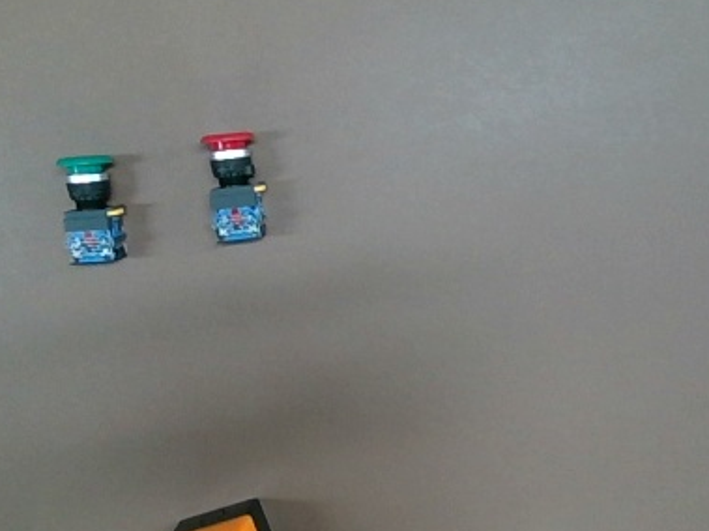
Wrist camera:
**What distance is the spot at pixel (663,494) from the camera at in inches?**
22.2 in.

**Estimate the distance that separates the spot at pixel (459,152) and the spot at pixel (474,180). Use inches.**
0.9 in.

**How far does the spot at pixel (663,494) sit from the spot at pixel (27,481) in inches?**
20.6 in.

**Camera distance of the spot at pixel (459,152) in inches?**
21.3 in.

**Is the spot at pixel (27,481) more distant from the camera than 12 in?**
Yes.

